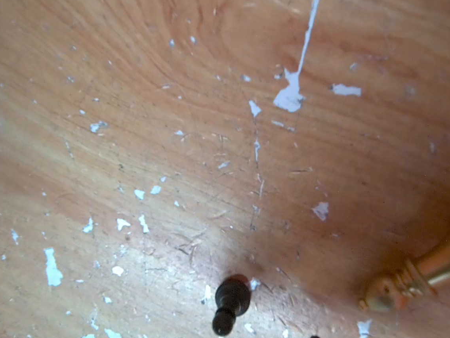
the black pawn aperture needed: 0.6 inches
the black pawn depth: 4.5 inches
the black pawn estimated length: 0.9 inches
